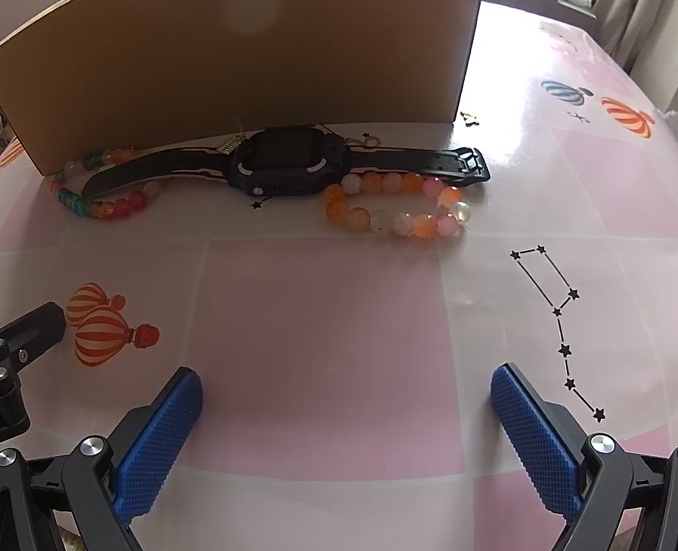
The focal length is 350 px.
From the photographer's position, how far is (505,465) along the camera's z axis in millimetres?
89

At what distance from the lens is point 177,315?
11.7 cm

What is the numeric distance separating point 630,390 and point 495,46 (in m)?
0.300

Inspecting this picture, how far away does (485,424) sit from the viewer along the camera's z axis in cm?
9.6

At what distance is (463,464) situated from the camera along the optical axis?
0.090 m

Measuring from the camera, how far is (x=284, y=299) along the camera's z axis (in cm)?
11.9

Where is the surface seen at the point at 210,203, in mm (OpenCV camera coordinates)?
(-57, -31, 145)

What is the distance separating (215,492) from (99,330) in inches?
3.02

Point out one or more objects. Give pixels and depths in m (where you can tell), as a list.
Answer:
- brown cardboard panel (248, 52): 0.137 m
- dark blue smartwatch (291, 162): 0.146 m
- multicoloured bead bracelet (102, 204)
- small gold trinket (469, 118): 0.178 m
- pink table (328, 310): 0.117 m

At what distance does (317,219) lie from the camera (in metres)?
0.139

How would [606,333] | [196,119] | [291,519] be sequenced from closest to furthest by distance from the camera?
[291,519] < [606,333] < [196,119]

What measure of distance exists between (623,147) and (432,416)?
8.93 inches

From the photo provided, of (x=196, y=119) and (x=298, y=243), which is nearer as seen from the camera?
(x=298, y=243)

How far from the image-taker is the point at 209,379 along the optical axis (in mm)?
104

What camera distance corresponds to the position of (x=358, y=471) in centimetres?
9.0

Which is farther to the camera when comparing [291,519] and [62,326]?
[62,326]

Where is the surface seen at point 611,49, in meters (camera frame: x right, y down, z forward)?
(1.069, -0.894, 0.839)

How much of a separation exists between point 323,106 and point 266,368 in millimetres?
132
